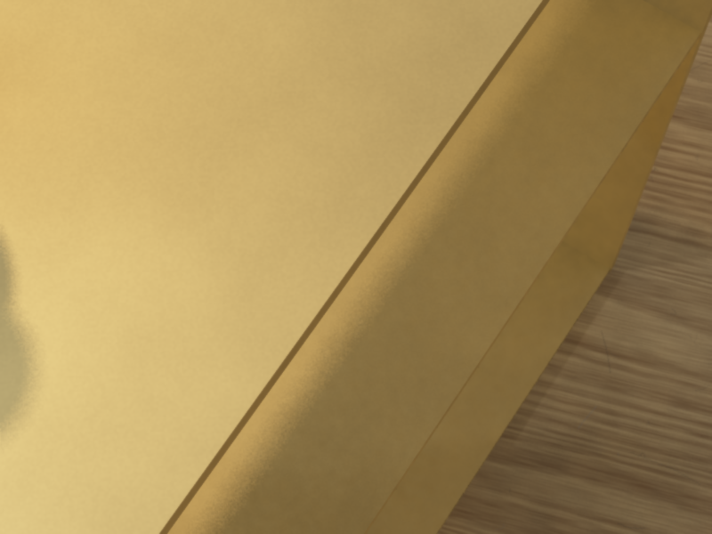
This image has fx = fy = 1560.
Under 0.1 meters from the camera, the point at 209,191?
(a) Yes
(b) No

(b)

Is distance camera to the point at 653,297 smaller than 0.7 meters?
(a) No
(b) Yes

(a)

Please report the distance between the lens and the point at 421,96.
(a) 0.164 meters
(b) 0.086 meters
(c) 0.312 meters
(d) 0.045 meters

(c)

Calculate the distance from the point at 312,84 to the point at 703,444.
(a) 1.092 meters
(b) 2.167 meters
(c) 4.299 meters
(d) 0.551 meters

(d)

Am I right that the point at 312,84 is closer to the camera than the point at 703,444, or not?
(a) Yes
(b) No

(a)

Depth order question: does the point at 505,208 come after the point at 33,423 going away from the camera?
(a) No
(b) Yes

(b)

